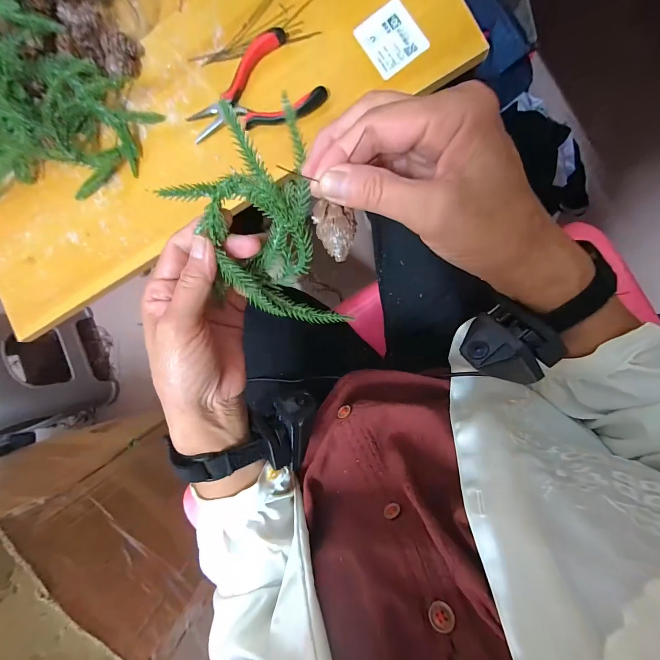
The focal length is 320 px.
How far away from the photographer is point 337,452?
0.27 metres

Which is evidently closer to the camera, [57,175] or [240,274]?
[240,274]

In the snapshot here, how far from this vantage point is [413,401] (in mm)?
279

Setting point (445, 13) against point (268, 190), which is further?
point (445, 13)

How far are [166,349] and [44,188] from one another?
356 millimetres

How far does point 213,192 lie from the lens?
0.19 m

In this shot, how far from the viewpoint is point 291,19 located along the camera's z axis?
0.32 meters

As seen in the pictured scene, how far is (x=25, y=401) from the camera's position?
820mm

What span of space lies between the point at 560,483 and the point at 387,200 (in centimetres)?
17.0

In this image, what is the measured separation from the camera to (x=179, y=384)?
7.74 inches

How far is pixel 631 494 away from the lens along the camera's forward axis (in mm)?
151

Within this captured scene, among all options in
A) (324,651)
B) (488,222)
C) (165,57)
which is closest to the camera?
(488,222)

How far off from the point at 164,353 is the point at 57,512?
0.48 meters

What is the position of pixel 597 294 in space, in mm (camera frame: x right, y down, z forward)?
(152, -20, 182)

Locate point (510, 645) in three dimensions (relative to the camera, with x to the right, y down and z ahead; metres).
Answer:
(0.078, 0.137, 0.139)

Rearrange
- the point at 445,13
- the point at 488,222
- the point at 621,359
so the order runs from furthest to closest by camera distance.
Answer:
the point at 445,13 > the point at 621,359 > the point at 488,222

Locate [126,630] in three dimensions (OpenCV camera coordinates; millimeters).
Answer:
(-256, 378, 404)

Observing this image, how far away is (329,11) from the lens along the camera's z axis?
1.025 feet

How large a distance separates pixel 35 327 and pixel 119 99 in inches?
11.28

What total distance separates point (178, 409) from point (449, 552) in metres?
0.18

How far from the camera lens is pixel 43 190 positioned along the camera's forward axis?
1.259 ft

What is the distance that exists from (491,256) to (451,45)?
269 mm

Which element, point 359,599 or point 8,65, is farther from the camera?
point 8,65
